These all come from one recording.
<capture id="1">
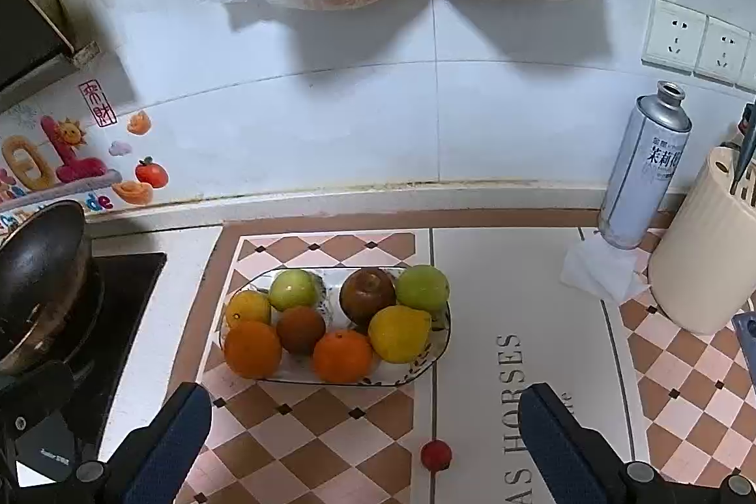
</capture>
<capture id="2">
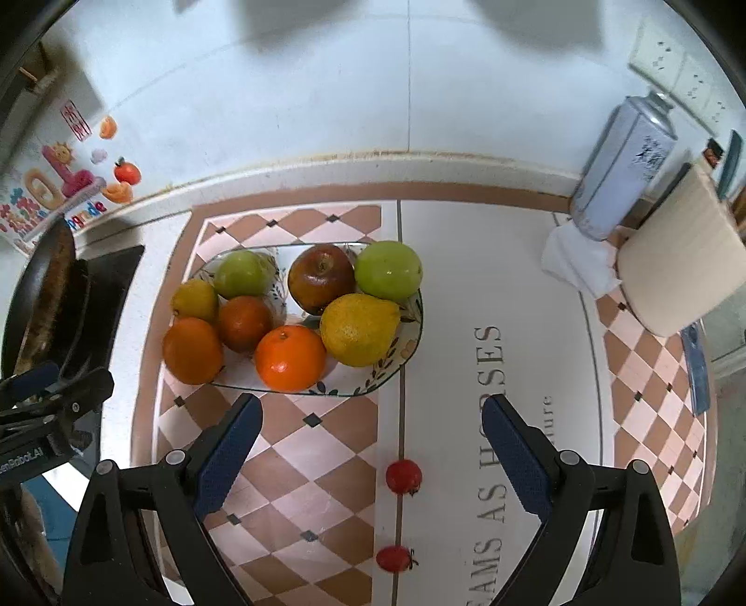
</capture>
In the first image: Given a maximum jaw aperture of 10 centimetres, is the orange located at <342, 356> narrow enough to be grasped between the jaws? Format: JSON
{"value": true}
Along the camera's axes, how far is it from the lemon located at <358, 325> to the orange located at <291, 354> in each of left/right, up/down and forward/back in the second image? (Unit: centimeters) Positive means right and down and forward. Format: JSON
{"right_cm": -5.3, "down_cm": 2.3, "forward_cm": 0.1}
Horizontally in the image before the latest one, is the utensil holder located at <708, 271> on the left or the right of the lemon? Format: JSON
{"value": "right"}
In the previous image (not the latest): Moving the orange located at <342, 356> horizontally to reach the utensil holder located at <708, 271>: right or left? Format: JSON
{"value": "right"}
